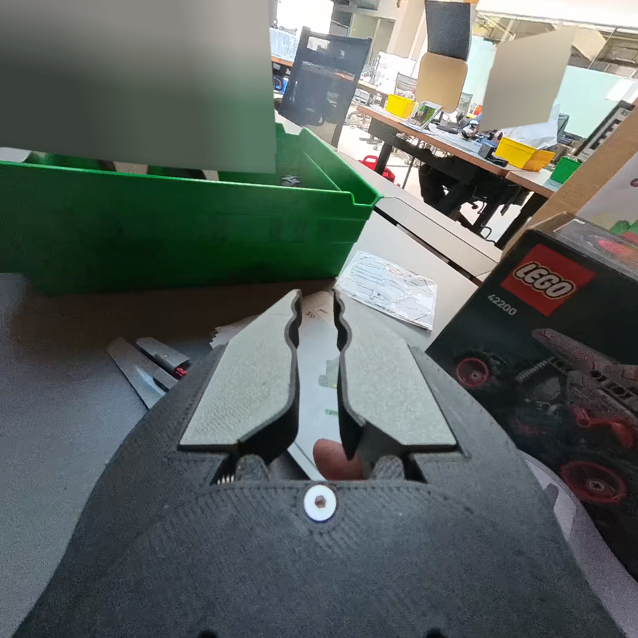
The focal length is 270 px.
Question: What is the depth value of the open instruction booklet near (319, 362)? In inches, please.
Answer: about 8.6 inches

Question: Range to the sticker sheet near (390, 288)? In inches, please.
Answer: about 12.8 inches

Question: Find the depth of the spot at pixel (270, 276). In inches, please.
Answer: about 10.8 inches

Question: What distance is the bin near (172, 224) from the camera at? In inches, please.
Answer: about 7.6 inches

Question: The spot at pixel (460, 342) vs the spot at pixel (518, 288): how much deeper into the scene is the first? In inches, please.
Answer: about 1.5 inches

